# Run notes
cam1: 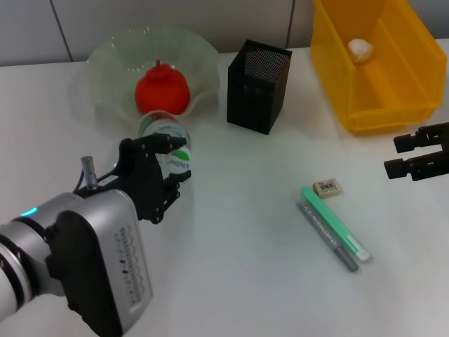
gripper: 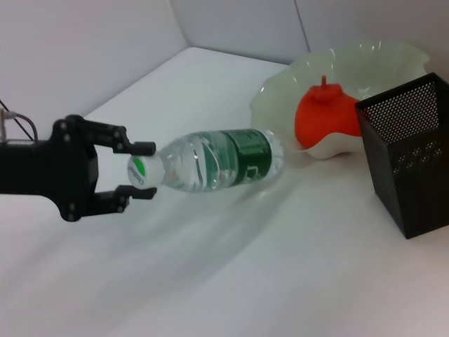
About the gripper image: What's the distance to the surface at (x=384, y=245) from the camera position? 390 mm
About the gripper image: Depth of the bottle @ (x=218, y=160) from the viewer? 423 mm
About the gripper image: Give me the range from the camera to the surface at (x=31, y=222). 668 mm
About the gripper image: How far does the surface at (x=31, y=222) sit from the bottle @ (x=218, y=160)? 396 mm
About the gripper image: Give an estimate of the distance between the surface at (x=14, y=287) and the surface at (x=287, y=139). 403 mm
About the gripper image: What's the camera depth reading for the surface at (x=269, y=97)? 580 mm
